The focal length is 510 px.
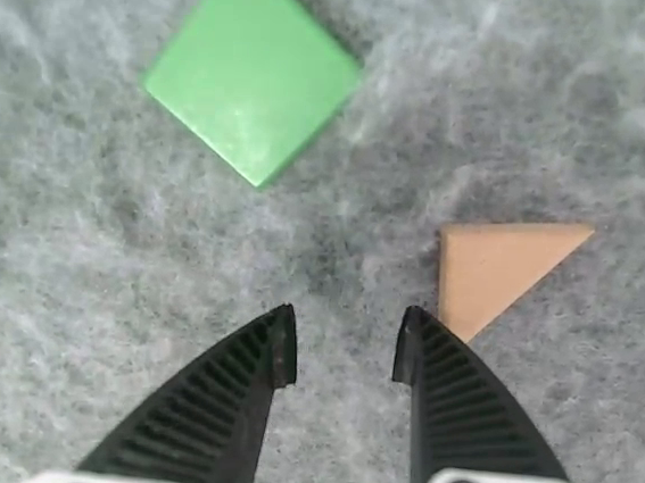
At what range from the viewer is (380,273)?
0.13 meters

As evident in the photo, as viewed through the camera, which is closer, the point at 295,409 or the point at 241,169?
the point at 241,169

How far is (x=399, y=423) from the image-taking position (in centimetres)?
14.5

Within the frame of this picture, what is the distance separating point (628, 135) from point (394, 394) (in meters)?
0.09

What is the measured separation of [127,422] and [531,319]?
0.330 feet

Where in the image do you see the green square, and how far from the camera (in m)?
[250,74], 0.109 m

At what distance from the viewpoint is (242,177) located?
126 mm

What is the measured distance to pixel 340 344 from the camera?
0.14m

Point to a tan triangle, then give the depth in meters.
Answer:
[495, 269], 0.122 meters

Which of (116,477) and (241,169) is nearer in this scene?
(116,477)

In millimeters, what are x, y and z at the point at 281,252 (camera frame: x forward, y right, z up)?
(131, -10, -3)

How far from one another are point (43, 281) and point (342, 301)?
77 mm

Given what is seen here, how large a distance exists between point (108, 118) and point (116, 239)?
0.096 feet

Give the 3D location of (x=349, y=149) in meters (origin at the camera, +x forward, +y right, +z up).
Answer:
(0.123, 0.007, 0.022)

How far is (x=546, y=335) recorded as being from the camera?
0.14m

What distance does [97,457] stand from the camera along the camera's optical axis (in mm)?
80

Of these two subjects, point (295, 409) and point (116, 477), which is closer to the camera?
point (116, 477)

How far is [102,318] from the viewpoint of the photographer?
0.14 meters

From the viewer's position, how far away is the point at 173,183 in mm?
126
